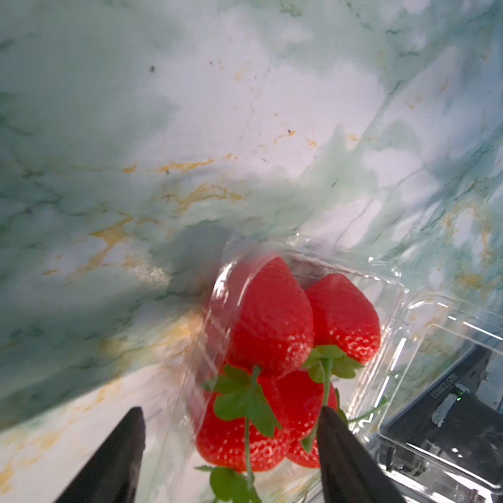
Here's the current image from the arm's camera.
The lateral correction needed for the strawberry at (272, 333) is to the right.
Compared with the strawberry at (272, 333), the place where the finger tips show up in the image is lower.
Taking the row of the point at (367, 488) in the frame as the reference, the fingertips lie above it.
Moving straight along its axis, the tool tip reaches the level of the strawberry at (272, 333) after 0.9 inches.
